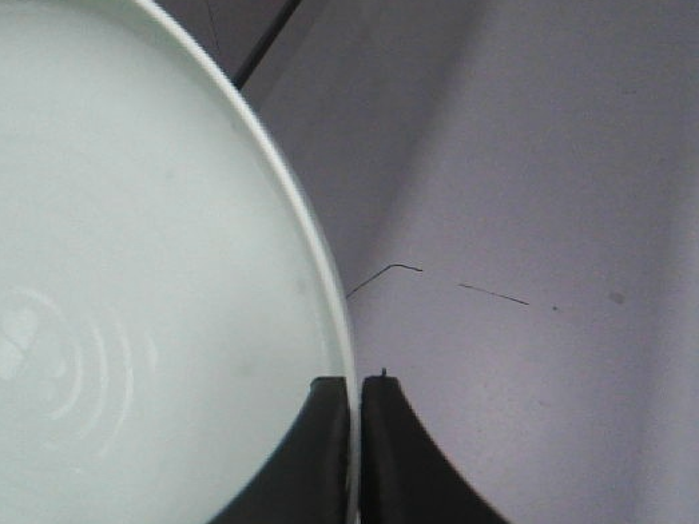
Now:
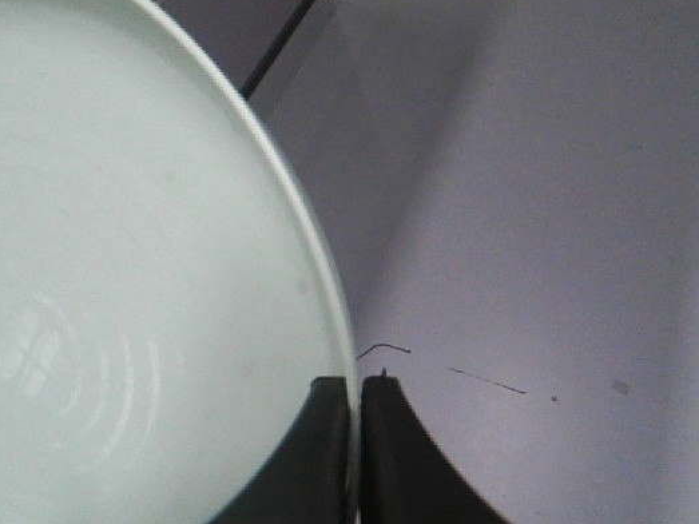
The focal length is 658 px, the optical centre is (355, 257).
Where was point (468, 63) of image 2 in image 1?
[472, 18]
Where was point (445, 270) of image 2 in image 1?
[453, 200]
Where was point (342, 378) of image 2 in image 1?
on the gripper
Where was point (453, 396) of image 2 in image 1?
[462, 307]
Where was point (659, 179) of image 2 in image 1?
[652, 119]
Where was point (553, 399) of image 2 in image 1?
[554, 308]
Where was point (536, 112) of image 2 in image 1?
[537, 61]
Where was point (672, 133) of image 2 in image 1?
[665, 78]
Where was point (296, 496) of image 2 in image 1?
on the gripper
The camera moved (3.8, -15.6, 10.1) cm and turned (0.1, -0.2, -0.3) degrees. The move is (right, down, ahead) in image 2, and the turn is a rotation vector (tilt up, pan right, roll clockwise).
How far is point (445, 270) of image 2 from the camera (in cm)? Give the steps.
In image 1: (453, 200)
Lens distortion: small
Corrected for the turn = (453, 200) rotated by (-0.1, 0.2, 0.3) degrees = (456, 202)
Shift in y = 202 - 270 = -68 px
Pixels from centre = 202 - 257 = -55 px
Depth = (focal length × move down - pixels from centre × move ahead) / shift = (658 × (-15.6) - (-55) × 10.1) / (-68) = (-10264.8 - (-555.5)) / (-68) = -9709.3 / (-68) = 142.8 cm
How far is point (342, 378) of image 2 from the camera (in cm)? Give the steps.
In image 1: it moves with the camera, so can't triangulate
Depth ≈ 11.3 cm
